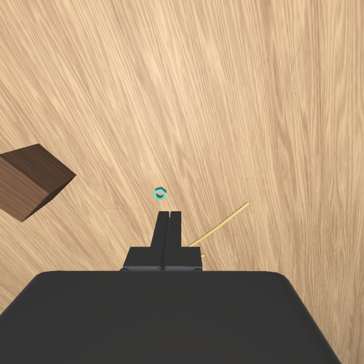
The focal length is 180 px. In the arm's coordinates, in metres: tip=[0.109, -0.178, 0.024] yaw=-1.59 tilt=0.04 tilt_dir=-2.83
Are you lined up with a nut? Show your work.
Nut: at (160, 196)
Where the gripper would land: (172, 188)
Error right in the image ≈ -0.015 m
Error up in the image ≈ -0.008 m
Image right, in the arm's axes = (cos(yaw), sin(yaw)) = (cos(-1.59), sin(-1.59)) = (-0.019, -1.000)
Image up, in the arm's axes = (-sin(yaw), cos(yaw)) = (1.000, -0.019)
Move = error right × image right + error up × image up = -0.015 × (-0.019, -1.000) + (-0.008) × (1.000, -0.019) = (-0.008, 0.015) m
Target = tip + move = (0.109, -0.178) + (-0.008, 0.015) = (0.101, -0.163) m
Length of the move = √((-0.008)² + 0.015²) = 0.017 m
Lined up (within 0.02 m)? 0.017 < 0.02, so yes
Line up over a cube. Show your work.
Cube: at (30, 180)
Where the gripper would land: (172, 188)
Error right in the image ≈ -0.117 m
Error up in the image ≈ 0.031 m
Image right, in the arm's axes = (cos(yaw), sin(yaw)) = (cos(-1.59), sin(-1.59)) = (-0.019, -1.000)
Image up, in the arm's axes = (-sin(yaw), cos(yaw)) = (1.000, -0.019)
Move = error right × image right + error up × image up = -0.117 × (-0.019, -1.000) + 0.031 × (1.000, -0.019) = (0.033, 0.116) m
Target = tip + move = (0.109, -0.178) + (0.033, 0.116) = (0.142, -0.062) m
Length of the move = √(0.033² + 0.116²) = 0.121 m
Lined up before moving (within 0.02 m)? 0.121 ≥ 0.02, so no
